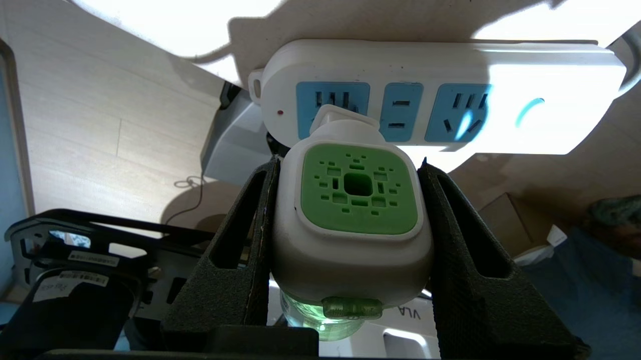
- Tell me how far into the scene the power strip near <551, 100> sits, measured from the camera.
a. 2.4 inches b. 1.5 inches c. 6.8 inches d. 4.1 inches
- c
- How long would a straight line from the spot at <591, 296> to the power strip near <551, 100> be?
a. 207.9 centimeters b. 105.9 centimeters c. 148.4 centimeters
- b
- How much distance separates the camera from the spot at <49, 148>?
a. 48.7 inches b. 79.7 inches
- a
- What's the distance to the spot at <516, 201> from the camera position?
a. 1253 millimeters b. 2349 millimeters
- a
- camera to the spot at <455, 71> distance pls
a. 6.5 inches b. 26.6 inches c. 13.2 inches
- a
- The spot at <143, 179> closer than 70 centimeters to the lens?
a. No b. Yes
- a
